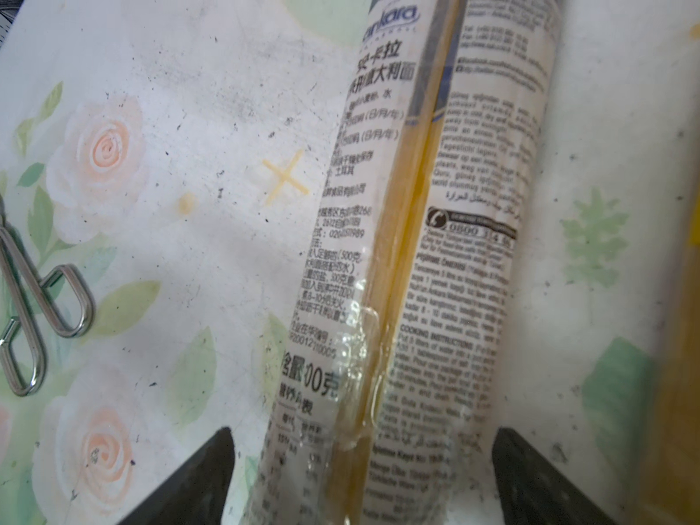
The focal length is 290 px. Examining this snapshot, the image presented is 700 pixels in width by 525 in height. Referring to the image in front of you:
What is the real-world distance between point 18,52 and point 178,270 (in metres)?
0.25

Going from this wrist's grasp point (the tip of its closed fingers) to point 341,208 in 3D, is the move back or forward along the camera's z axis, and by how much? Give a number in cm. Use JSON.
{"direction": "forward", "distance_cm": 2.0}

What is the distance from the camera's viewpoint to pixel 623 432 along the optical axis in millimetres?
94

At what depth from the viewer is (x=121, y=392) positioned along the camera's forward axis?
0.17 metres

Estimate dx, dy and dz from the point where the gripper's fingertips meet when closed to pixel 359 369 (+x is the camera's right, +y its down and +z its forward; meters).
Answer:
(-0.001, -0.023, 0.001)

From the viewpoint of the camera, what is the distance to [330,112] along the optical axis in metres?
0.16

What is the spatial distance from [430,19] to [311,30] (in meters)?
0.09

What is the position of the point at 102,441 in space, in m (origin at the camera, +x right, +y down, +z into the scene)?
(-0.139, 0.095, 0.168)

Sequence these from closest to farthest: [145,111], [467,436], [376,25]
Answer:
1. [467,436]
2. [376,25]
3. [145,111]

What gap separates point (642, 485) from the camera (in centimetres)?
8.5

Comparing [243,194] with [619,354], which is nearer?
[619,354]

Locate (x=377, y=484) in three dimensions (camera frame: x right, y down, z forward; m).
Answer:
(0.009, 0.064, 0.086)

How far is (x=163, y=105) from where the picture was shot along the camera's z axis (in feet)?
0.65

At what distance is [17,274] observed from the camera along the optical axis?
0.22m

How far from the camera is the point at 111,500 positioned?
16.0 cm

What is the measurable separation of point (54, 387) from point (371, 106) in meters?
0.24

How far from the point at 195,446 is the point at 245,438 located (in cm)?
3.0

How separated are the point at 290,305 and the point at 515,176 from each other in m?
0.11

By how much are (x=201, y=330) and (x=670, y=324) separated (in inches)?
7.79

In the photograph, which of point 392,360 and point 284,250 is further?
point 284,250

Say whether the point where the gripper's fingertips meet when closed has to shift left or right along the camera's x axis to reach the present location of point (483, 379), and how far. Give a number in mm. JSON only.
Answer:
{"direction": "right", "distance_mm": 38}

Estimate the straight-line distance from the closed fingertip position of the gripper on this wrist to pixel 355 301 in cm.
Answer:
4.3

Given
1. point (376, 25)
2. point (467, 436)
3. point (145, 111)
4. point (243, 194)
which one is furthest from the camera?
point (145, 111)

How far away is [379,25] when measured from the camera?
123mm

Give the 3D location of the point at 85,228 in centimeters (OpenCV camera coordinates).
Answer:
(-17.1, -2.0, 20.2)

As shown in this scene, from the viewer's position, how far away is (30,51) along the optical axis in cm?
25.6

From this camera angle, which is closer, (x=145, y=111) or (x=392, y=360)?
(x=392, y=360)
